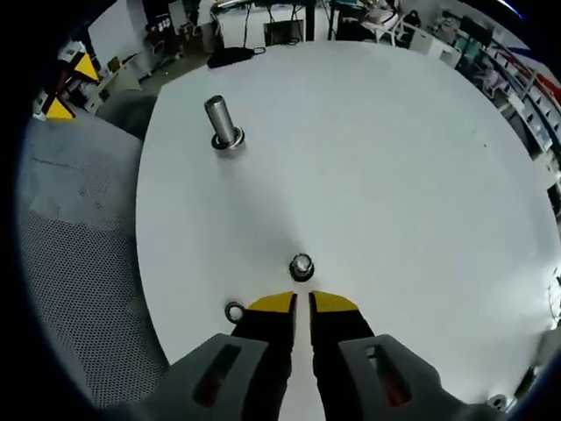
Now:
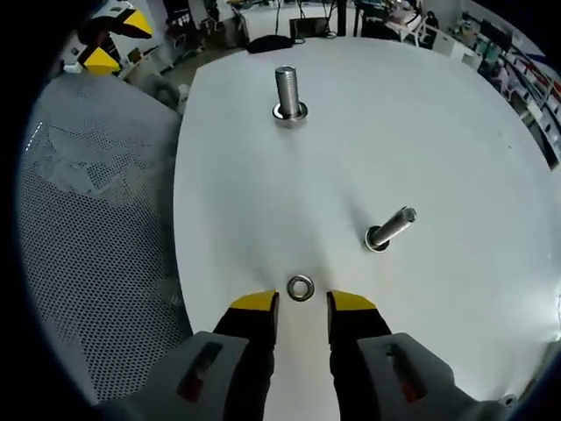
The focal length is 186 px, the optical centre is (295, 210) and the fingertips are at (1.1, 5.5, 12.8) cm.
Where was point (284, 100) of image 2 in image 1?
[219, 130]
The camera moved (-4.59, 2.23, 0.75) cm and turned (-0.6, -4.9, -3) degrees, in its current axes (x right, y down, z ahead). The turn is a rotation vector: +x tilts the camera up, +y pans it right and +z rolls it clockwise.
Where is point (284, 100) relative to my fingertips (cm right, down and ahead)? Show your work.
Match in image 1: (219, 130)
Lens distortion: too large to triangulate
Depth ≈ 15.7 cm
Right of the camera ≈ -1.1 cm
Down from the camera ≈ -10.6 cm
Offset = (right, down, depth) − fingertips = (-1.1, -10.6, 15.7) − (1.1, 5.5, 12.8) = (-2.2, -16.1, 2.9) cm
Between the fingers? no
